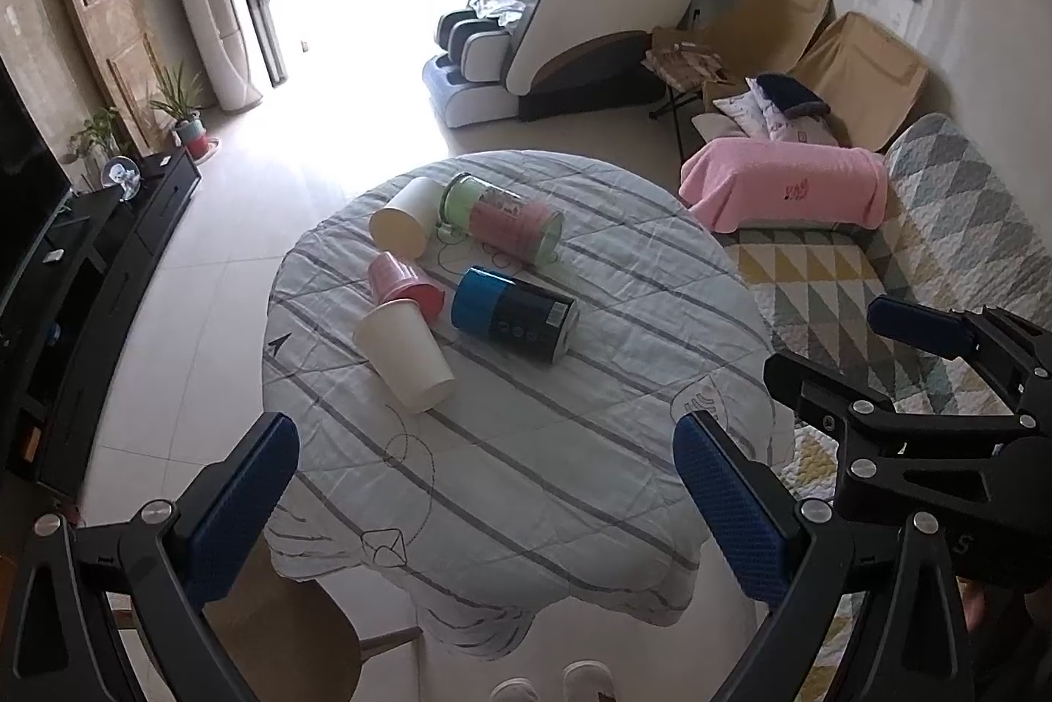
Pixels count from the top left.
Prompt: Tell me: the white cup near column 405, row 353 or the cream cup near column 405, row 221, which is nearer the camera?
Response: the white cup

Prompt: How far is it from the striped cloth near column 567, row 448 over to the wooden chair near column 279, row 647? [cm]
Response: 49.1 centimeters

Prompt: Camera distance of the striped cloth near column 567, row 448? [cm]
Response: 37.7 centimeters

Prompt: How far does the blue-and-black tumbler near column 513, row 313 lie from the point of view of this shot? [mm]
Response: 408 millimeters

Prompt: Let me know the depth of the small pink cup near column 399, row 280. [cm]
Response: 43.6 centimeters

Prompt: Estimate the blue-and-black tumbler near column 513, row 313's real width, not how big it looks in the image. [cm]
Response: 6.4 centimeters

